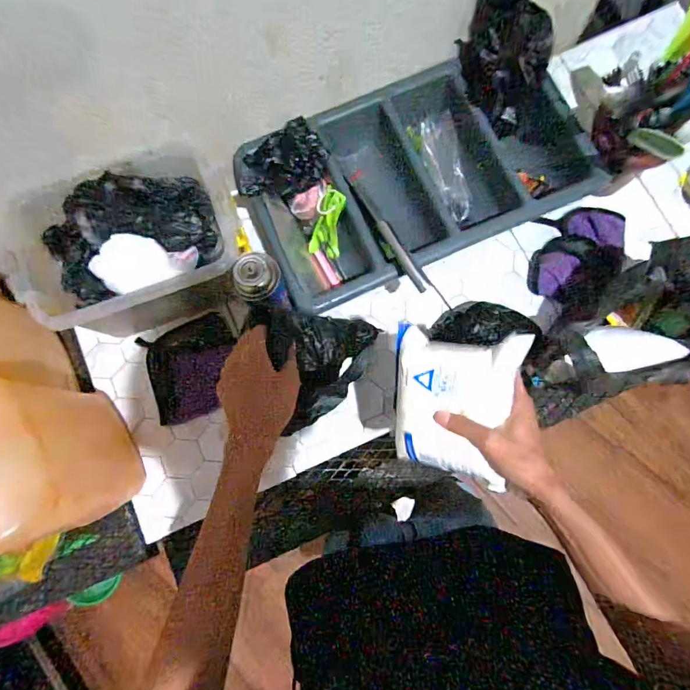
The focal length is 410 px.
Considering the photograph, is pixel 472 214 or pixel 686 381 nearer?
pixel 686 381

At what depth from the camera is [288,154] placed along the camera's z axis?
0.625m

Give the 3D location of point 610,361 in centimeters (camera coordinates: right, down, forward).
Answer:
(42.4, 2.7, 66.1)

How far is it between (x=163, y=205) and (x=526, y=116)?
57.1cm

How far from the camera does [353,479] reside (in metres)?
0.651

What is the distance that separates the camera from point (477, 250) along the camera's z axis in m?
0.719

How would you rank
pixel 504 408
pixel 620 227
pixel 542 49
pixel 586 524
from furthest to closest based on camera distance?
pixel 620 227
pixel 542 49
pixel 504 408
pixel 586 524

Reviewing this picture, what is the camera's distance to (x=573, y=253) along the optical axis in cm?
69.6

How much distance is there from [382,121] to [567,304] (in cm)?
42.8

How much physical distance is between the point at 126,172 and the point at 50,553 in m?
0.553

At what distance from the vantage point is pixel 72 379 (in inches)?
25.38

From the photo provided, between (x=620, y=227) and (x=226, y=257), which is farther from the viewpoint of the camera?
(x=620, y=227)

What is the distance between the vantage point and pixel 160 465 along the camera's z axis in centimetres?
64.1

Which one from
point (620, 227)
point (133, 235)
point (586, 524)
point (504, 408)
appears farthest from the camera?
point (620, 227)

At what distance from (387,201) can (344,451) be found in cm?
42.5

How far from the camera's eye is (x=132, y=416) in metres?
0.658

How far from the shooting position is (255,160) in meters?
0.629

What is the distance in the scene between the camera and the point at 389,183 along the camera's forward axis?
0.698 meters

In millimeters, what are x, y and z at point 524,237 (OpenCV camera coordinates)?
(309, -185, 713)

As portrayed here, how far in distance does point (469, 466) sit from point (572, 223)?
1.618 feet

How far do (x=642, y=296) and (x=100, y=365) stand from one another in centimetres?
85.8

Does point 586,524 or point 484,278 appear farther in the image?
point 484,278

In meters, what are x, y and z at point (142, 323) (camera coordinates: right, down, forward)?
(-0.331, -0.035, 0.666)
